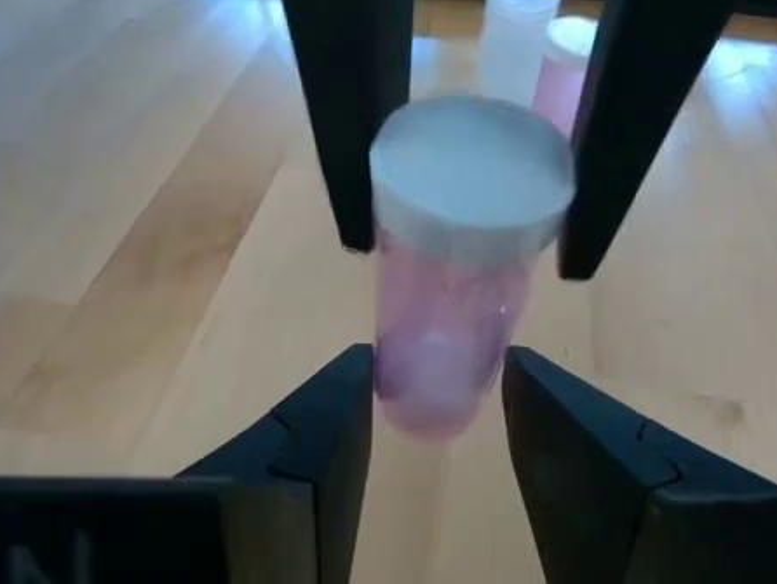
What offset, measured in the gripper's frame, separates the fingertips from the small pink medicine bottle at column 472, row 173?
0.0 cm right / 4.3 cm up / 2.5 cm back
